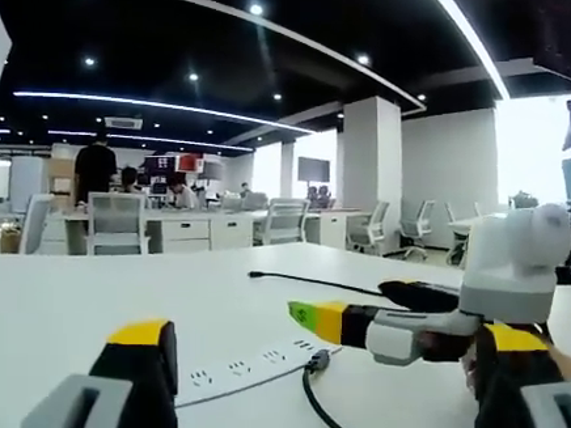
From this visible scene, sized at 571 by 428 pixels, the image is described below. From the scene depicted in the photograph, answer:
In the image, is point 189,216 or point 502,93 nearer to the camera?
point 189,216

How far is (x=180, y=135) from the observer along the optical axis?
19.809 feet

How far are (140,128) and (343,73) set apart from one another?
4634 mm

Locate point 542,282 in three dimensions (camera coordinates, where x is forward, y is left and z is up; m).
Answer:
(0.109, -0.152, -0.046)

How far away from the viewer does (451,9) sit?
152.5 centimetres

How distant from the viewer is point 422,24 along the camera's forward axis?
2364mm

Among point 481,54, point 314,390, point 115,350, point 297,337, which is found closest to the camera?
point 115,350

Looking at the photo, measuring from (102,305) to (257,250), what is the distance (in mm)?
564

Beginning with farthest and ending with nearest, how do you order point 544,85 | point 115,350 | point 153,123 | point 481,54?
point 153,123
point 544,85
point 481,54
point 115,350

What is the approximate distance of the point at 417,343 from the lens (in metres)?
0.150

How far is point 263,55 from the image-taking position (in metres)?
3.463

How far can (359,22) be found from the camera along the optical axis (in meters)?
2.561

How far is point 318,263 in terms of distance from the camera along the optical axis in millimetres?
731

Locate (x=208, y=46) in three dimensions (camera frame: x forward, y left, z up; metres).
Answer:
(3.153, 1.116, 2.225)

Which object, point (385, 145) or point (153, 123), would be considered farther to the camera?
point (153, 123)

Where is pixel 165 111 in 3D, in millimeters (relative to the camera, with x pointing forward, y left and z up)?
(5094, 2557, 2047)

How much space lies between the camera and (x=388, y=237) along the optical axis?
4.188m

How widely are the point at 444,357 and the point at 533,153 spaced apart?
4.878 metres

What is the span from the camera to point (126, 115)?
5009 millimetres

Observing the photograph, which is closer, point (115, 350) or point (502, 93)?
point (115, 350)

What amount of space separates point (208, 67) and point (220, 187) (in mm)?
3142

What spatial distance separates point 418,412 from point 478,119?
526.3cm

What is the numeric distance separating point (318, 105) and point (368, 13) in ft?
9.579
